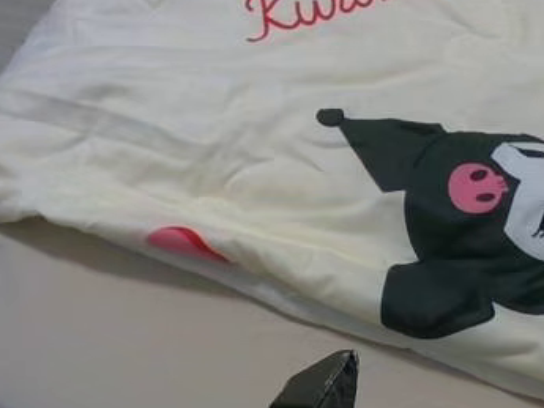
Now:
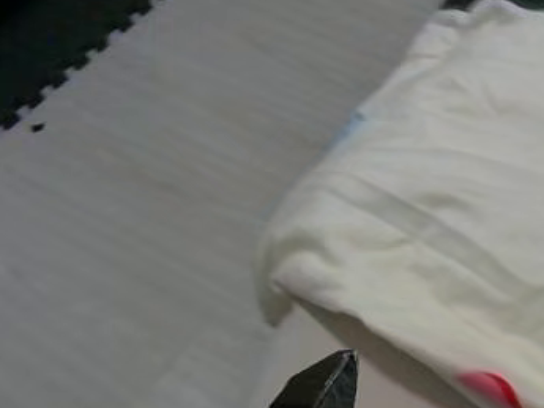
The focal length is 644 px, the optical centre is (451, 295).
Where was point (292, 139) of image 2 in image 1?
hidden
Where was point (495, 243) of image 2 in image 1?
[166, 119]
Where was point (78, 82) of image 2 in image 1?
out of view
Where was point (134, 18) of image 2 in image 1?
out of view
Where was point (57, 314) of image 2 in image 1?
out of view
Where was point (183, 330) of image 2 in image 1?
out of view
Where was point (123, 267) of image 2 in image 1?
out of view
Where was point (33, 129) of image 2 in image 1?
out of view
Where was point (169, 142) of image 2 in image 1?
out of view
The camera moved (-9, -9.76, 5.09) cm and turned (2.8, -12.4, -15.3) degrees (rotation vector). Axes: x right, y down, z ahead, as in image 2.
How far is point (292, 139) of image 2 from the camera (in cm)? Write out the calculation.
Match in image 1: hidden, so can't triangulate
Estimated depth ~ 102.1 cm
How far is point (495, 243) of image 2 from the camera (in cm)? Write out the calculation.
Match in image 1: (166, 119)
Lens distortion: small
With the camera's turn undone = (166, 119) rotated by (-2.8, 12.4, 15.3) degrees = (368, 116)
Disparity in x = 368 - 495 = -127 px
Pixels from centre = 368 - 451 = -83 px
Depth = (focal length * move right - pixels from centre * move ahead) / disparity = (644 * (-9) - (-83) * 5.09) / (-127) = (-5796 - (-422.47)) / (-127) = -5373.53 / (-127) = 42.3 cm
